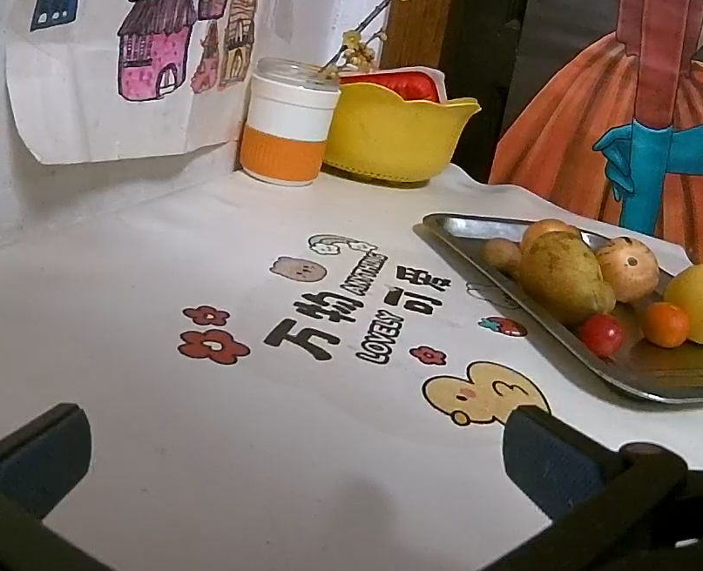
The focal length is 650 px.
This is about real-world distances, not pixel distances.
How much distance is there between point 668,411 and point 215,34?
0.411 meters

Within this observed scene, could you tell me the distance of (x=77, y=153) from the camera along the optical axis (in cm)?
33.6

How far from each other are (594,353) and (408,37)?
22.79 inches

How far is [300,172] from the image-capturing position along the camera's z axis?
0.599 meters

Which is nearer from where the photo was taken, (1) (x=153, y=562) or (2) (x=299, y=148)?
(1) (x=153, y=562)

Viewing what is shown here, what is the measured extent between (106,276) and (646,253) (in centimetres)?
38.0

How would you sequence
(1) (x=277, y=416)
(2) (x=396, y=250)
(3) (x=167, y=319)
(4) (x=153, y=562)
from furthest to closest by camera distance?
(2) (x=396, y=250)
(3) (x=167, y=319)
(1) (x=277, y=416)
(4) (x=153, y=562)

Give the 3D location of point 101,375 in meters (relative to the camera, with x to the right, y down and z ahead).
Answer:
(-0.096, 0.036, 0.234)

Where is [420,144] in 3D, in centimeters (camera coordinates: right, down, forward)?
(7.2, -14.5, 65.5)

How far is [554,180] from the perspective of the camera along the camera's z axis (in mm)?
1041

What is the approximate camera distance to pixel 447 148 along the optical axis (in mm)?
684

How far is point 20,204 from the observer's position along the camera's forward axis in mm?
322

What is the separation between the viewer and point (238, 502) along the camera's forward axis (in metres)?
0.191

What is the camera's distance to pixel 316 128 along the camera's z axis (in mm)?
585

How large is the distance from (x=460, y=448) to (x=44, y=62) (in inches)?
11.13

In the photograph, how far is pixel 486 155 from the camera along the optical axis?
1.052m

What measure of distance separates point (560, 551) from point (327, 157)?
63.4 cm

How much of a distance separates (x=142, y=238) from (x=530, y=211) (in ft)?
1.569

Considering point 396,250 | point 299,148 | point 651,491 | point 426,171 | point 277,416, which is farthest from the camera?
point 426,171

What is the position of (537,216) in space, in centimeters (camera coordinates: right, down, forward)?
(21.2, -7.7, 71.3)

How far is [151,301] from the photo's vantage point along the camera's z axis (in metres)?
0.304

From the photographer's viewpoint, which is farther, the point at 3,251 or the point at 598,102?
the point at 598,102

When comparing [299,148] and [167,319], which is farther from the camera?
[299,148]
